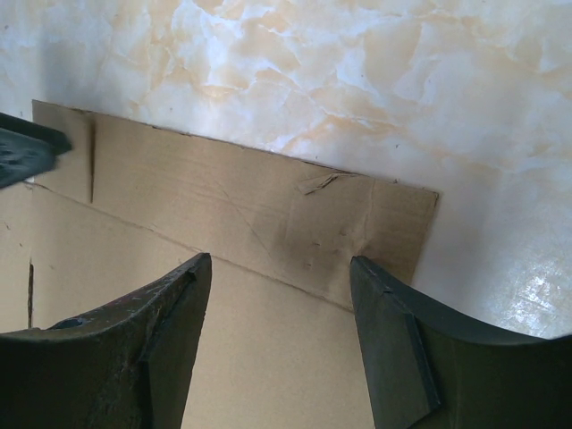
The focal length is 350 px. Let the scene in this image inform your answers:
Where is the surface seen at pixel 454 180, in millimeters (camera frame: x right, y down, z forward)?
(65, -14, 133)

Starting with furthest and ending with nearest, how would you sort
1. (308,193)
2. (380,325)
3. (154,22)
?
(154,22) > (308,193) > (380,325)

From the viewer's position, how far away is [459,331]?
0.070 m

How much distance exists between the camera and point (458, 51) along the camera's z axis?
0.416ft

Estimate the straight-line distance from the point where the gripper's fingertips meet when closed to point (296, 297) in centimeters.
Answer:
2.8

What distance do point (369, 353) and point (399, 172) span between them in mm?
71

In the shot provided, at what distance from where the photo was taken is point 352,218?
152mm

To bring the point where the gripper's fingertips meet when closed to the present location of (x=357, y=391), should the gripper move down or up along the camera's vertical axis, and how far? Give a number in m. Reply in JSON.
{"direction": "down", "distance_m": 0.061}

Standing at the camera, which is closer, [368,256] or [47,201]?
[368,256]

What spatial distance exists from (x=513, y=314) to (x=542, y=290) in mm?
13

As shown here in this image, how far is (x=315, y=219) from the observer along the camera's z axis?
15.9 centimetres

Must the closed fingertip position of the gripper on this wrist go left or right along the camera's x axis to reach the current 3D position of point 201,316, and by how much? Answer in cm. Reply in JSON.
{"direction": "left", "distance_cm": 2.8}

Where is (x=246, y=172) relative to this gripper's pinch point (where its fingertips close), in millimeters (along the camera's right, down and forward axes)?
(-16, -42, 22)

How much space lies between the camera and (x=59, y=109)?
223 millimetres

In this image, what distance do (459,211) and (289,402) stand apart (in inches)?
4.95

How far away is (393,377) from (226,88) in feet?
0.469

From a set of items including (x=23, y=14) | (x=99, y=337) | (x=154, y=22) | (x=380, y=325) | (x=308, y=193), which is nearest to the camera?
(x=99, y=337)

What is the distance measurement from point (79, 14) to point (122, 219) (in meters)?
0.124

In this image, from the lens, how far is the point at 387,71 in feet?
0.453

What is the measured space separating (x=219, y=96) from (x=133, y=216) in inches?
3.52

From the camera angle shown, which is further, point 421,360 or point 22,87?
point 22,87

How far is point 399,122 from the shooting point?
0.139 meters

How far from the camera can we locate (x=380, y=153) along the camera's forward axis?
144 millimetres

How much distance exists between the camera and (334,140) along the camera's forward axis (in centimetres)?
15.1

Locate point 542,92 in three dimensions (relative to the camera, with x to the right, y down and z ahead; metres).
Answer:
(0.087, -0.043, 0.118)

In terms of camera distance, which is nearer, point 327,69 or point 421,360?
point 421,360

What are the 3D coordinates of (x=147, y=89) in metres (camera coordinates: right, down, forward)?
(-0.076, -0.070, 0.191)
